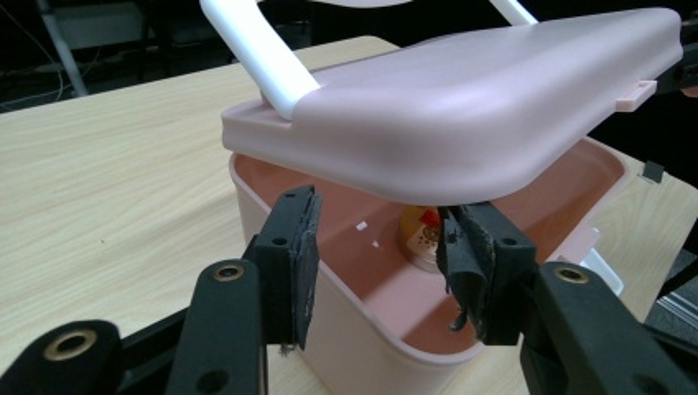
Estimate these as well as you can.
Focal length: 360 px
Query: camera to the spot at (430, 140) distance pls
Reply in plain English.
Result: That's 0.080 m.
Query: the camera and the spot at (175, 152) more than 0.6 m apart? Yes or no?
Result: No.
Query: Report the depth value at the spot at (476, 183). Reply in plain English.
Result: Depth: 0.081 m.
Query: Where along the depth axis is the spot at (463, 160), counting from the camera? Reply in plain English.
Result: Around 0.079 m.
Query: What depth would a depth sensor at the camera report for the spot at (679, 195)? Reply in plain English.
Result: About 0.436 m.
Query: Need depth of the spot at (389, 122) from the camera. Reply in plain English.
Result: Approximately 0.085 m.
